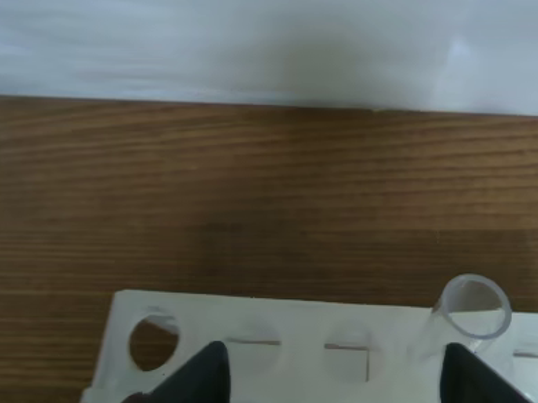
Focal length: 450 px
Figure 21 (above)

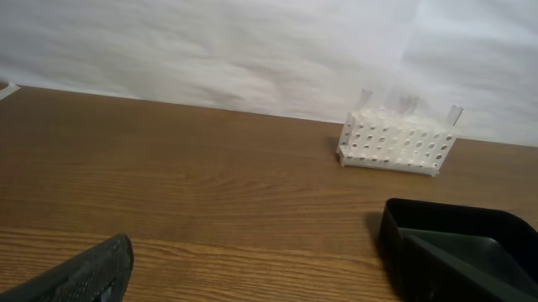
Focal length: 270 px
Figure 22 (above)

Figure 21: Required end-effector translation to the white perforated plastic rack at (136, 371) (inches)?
left by 2.4; down by 1.2; forward by 1.0
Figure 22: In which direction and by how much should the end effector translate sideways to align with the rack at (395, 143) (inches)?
right by 8.4
